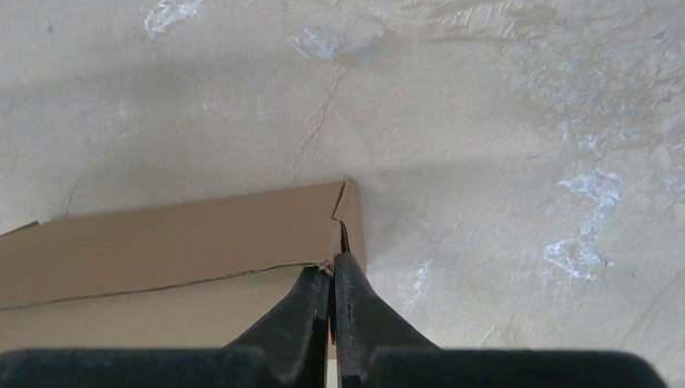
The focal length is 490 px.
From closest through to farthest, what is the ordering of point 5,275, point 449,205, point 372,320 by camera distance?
point 372,320, point 5,275, point 449,205

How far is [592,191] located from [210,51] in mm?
207

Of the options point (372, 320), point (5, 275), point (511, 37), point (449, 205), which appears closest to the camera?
point (372, 320)

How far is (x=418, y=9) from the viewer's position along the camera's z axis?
0.236 metres

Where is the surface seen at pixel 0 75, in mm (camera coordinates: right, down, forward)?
(-184, -63, 260)

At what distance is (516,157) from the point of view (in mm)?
248

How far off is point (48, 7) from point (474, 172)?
23.4 centimetres

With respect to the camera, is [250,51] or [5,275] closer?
[5,275]

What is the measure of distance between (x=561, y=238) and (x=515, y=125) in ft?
0.214

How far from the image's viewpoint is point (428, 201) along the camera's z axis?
257 mm

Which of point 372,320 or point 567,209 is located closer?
point 372,320

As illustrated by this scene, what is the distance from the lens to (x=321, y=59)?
0.245 meters

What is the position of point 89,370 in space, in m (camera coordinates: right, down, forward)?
(-0.018, 0.012, 0.033)

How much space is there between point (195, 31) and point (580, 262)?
0.233 meters

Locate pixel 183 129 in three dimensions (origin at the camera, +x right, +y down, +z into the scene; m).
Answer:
(-0.084, -0.034, 0.258)

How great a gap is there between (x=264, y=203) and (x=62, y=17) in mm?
142

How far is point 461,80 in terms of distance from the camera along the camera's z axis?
242 mm

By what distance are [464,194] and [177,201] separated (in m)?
0.155

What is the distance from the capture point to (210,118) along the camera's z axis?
25.6 centimetres

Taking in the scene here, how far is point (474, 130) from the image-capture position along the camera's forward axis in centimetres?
24.7

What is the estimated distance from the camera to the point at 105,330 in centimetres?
17.4

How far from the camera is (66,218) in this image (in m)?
0.275

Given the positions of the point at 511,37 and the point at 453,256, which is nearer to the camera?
the point at 511,37
